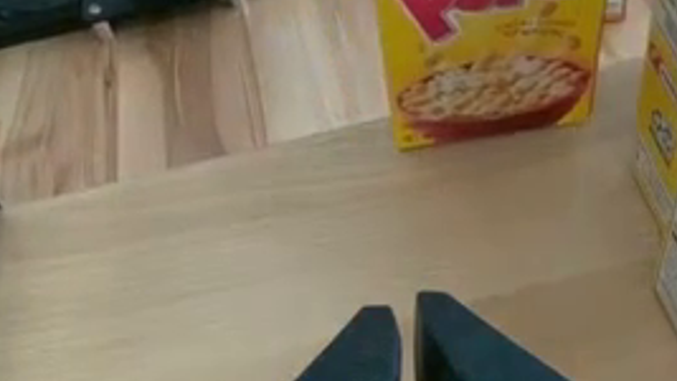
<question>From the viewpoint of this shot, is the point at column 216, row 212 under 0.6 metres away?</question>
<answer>yes</answer>
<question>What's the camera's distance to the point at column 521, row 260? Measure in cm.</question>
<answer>around 27.3 centimetres</answer>
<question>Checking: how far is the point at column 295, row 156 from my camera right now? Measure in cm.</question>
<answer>around 31.8 centimetres</answer>
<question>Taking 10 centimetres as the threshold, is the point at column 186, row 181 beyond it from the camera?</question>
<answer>yes</answer>
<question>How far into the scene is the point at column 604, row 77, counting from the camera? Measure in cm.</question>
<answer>around 32.0 centimetres</answer>
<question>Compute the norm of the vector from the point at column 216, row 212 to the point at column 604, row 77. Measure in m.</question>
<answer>around 0.158 metres</answer>
